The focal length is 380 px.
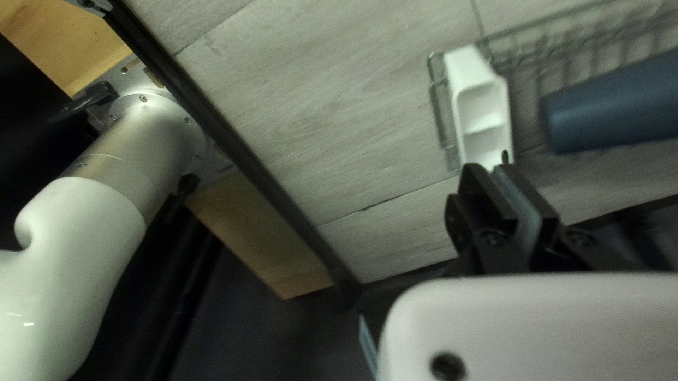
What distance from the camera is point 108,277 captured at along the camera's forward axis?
1.051 feet

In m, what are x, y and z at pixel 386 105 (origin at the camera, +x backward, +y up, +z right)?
(-0.447, 0.097, 0.062)

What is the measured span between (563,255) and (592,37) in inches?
14.41

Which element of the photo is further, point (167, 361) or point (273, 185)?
point (167, 361)

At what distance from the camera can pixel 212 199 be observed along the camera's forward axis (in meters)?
0.577

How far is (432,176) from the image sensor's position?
510 millimetres

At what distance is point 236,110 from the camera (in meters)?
0.469

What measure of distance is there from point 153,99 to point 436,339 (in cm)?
44.5

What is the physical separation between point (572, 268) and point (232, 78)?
41.1 cm

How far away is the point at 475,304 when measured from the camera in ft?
0.249

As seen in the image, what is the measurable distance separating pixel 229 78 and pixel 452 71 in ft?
0.818

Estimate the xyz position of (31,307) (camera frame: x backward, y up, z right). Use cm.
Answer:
(-26.4, -8.4, -21.1)

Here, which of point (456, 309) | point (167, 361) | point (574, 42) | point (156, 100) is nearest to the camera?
point (456, 309)

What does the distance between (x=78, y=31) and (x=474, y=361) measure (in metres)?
0.513

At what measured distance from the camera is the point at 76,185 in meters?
0.331

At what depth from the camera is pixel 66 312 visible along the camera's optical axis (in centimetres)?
27.7

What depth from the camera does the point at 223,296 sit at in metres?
0.921

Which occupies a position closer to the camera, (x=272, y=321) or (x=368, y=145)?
(x=368, y=145)

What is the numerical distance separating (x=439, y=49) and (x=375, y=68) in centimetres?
7.0

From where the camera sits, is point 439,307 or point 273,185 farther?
point 273,185

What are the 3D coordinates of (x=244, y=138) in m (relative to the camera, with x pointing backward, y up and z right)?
(-0.496, 0.064, -0.117)

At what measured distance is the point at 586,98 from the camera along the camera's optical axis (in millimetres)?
350

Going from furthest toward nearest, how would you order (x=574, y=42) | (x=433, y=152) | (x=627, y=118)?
(x=433, y=152), (x=574, y=42), (x=627, y=118)
